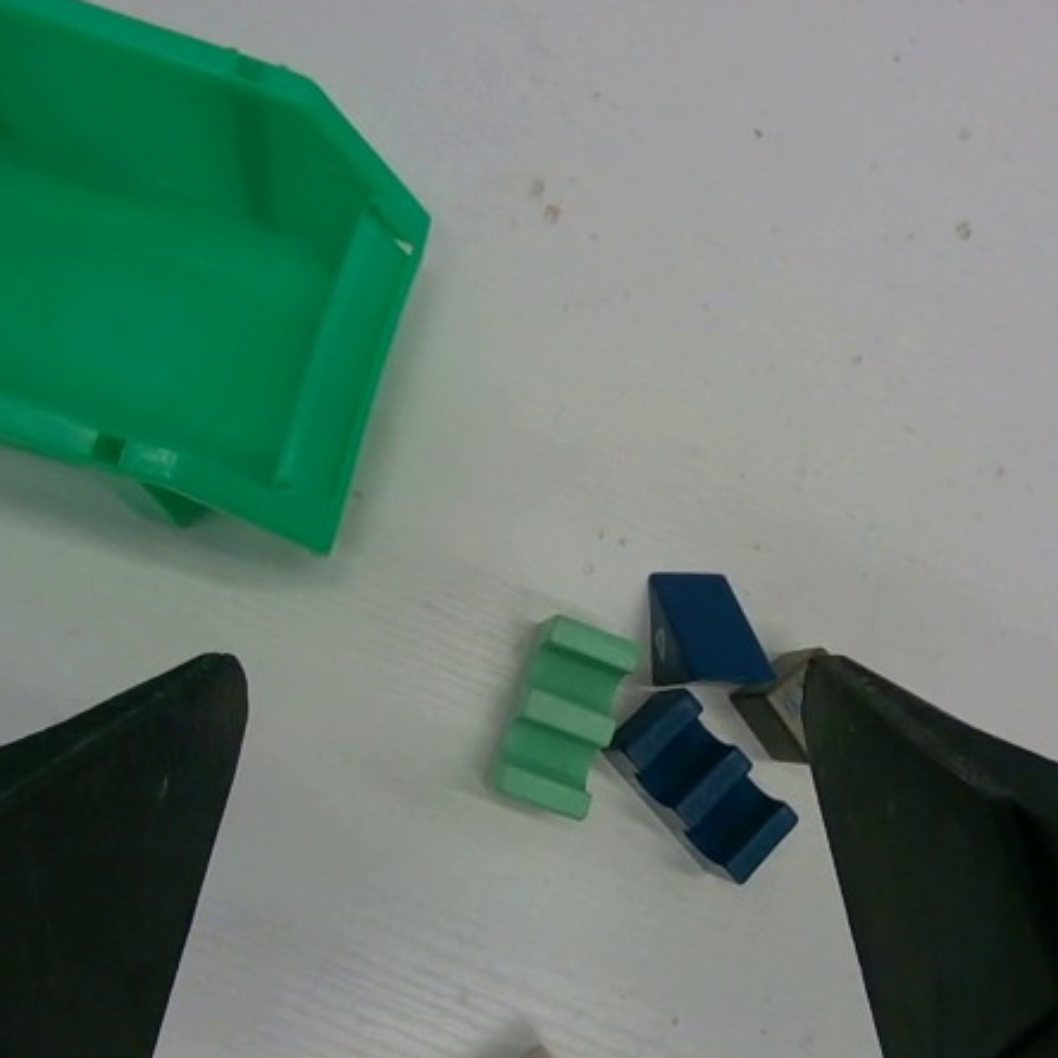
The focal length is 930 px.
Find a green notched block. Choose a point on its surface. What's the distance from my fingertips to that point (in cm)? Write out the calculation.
Where the fingertips would meet: pixel (513, 721), depth: about 14.8 cm
Green notched block: pixel (563, 716), depth: about 29.4 cm
Forward = object depth - fingertip depth = 29.4 - 14.8 = 14.6 cm
Right of the fingertips: about 0.8 cm
Down from the fingertips: about 2.2 cm
Total distance = sqrt(forward^2 + right^2 + down^2) = sqrt(14.6^2 + 0.8^2 + 2.2^2) = 14.8 cm
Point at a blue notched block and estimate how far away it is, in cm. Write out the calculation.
Position in the image: (689, 773)
Edge pixels: (639, 710), (767, 855)
Span in pixels = sqrt((767 - 639)^2 + (855 - 710)^2) = 193 px
Physical span: about 6.2 cm
Distance from the camera = focal length * physical span / span in pixels = 930 * 6.2 / 193 = 29.9 cm
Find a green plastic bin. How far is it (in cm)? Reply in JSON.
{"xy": [98, 239], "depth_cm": 31.3}
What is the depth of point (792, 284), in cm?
37.3
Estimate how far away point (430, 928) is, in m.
0.303
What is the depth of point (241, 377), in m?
0.316
